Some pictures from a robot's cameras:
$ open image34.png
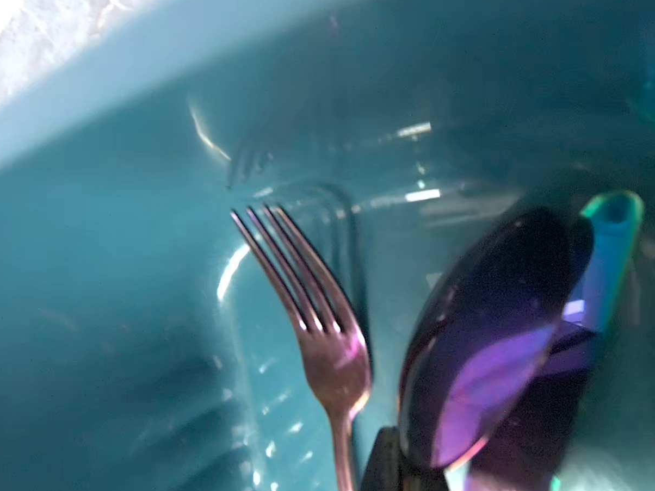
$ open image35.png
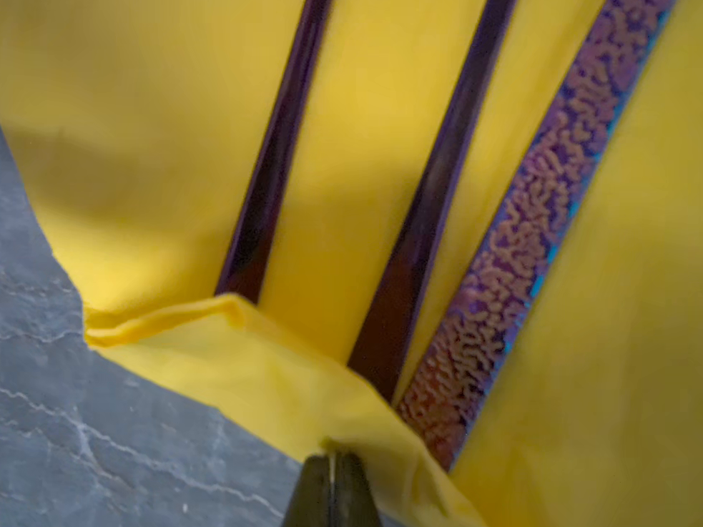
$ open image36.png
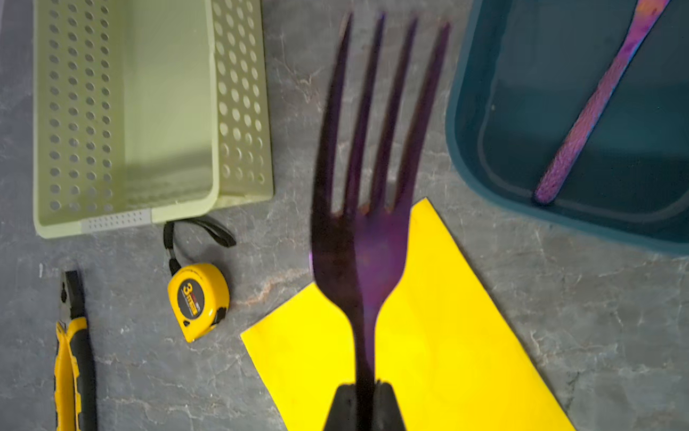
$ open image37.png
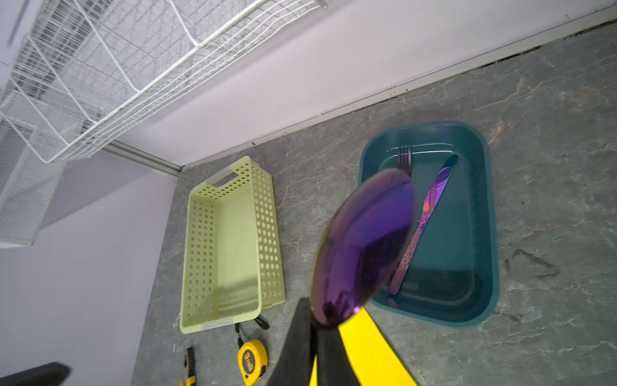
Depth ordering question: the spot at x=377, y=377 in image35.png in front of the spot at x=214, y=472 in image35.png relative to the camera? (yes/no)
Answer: yes
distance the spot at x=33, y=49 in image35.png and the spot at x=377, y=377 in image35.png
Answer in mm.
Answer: They're about 113 mm apart.
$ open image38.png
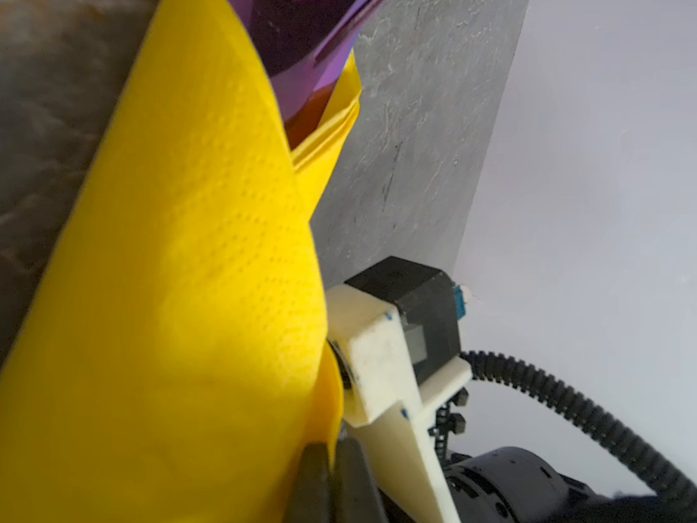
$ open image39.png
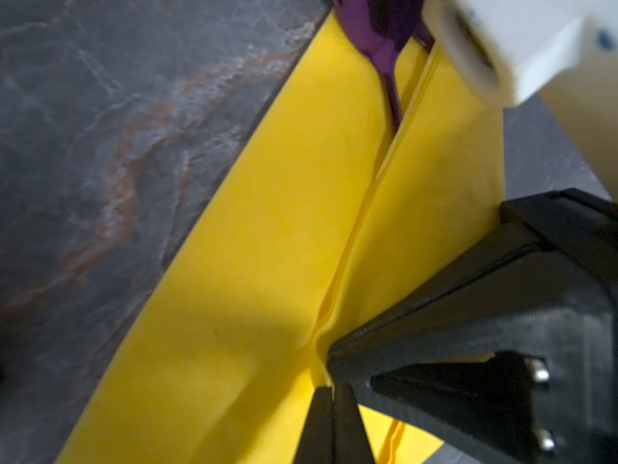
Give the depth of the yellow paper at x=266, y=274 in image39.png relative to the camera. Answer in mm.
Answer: Approximately 96 mm.
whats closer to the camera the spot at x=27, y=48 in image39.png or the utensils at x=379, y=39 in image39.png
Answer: That would be the spot at x=27, y=48 in image39.png.
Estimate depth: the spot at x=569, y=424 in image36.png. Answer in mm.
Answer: Approximately 237 mm.
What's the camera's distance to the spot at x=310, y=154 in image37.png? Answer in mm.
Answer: Somewhere near 493 mm.
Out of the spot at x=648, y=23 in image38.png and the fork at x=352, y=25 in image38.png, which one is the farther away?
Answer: the spot at x=648, y=23 in image38.png
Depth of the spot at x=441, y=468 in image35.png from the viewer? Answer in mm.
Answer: It's about 103 mm away.
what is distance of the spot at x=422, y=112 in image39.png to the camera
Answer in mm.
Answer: Roughly 101 mm from the viewpoint.
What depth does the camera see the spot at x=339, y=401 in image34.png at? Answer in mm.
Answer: The depth is 109 mm.
